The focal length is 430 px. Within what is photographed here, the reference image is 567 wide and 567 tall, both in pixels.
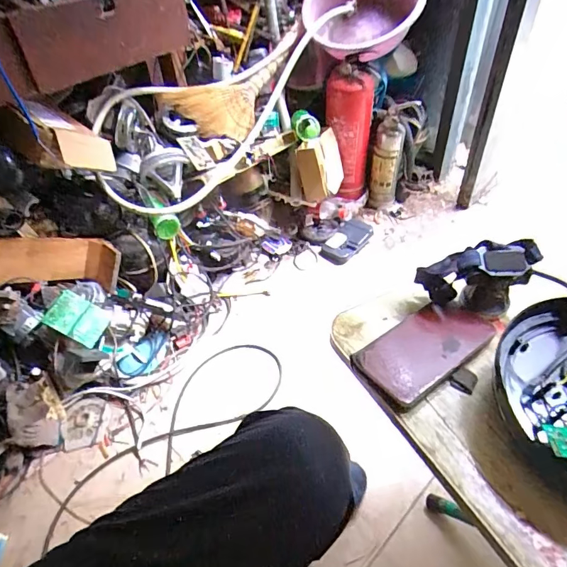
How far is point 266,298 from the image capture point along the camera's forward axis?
1240 millimetres

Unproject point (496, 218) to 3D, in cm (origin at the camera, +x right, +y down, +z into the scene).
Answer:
(73.2, -22.3, 145.9)

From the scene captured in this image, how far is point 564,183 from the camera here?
5.803ft

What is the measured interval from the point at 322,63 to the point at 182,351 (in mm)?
892

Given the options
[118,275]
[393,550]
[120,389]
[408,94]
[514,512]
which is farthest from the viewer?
[408,94]

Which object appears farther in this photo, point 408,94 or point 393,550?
point 408,94

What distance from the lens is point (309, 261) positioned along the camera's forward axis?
4.378ft

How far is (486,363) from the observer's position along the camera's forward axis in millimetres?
474

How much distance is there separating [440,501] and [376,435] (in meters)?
0.193

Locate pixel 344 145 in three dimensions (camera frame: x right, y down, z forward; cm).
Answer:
(20.1, -45.3, 139.7)

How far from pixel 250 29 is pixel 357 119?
0.407m

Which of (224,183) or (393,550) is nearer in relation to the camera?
(393,550)

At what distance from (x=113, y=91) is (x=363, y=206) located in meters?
0.852

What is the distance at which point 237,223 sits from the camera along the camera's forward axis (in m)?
1.276

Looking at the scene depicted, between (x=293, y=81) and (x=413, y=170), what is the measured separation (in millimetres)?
555

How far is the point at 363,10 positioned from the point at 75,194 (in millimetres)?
986

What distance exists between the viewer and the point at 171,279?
1180 mm

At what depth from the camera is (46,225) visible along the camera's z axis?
1044mm

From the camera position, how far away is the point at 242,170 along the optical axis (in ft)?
3.951

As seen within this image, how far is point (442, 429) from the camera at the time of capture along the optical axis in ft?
1.384

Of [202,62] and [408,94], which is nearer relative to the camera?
[202,62]

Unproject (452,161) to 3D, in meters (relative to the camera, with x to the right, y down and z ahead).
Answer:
(0.642, -0.465, 1.617)

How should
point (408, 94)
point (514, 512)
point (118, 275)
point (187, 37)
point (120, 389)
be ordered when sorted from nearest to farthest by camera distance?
point (514, 512), point (120, 389), point (118, 275), point (187, 37), point (408, 94)
